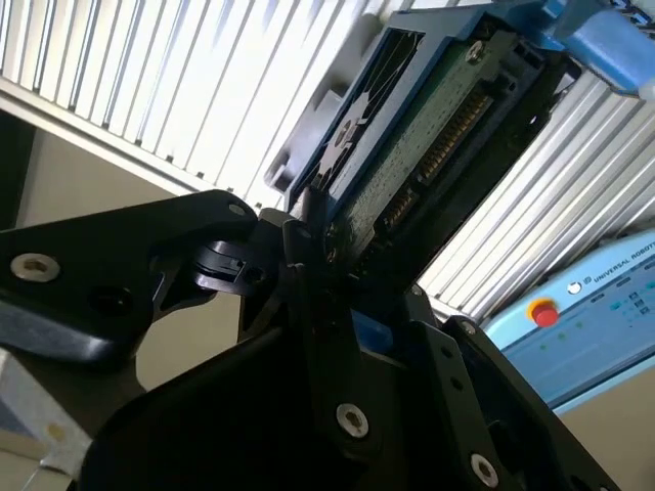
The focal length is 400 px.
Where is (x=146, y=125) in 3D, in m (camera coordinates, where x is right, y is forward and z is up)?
(-0.214, 0.473, 0.146)

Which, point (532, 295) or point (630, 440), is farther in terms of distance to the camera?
point (630, 440)

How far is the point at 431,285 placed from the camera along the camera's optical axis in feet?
1.844

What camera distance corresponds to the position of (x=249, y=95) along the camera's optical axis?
17.81 inches

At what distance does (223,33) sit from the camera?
1.388 feet

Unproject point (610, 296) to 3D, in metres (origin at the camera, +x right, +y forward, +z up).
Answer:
(0.371, 0.526, -0.062)

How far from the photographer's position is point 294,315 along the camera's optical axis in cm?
8.4

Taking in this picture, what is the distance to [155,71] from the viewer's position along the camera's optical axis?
0.444m

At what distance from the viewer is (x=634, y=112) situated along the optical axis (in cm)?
44.6

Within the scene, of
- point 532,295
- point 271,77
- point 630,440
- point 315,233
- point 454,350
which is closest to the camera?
point 454,350

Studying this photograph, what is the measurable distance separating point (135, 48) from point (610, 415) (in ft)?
7.874

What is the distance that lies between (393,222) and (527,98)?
4.2 cm

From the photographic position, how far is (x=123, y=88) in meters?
0.453

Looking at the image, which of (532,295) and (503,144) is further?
(532,295)

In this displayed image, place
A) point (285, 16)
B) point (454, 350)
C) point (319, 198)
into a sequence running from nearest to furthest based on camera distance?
1. point (454, 350)
2. point (319, 198)
3. point (285, 16)

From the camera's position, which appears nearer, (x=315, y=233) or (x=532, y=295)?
(x=315, y=233)

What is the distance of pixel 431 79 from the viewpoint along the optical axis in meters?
0.114

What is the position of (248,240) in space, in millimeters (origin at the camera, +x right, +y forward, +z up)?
(-21, 105, 2)

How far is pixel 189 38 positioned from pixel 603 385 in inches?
28.32

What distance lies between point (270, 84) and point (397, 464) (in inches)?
17.47

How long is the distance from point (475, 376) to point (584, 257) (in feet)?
1.611

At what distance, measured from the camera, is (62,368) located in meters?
0.061

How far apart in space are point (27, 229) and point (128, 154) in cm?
48.2
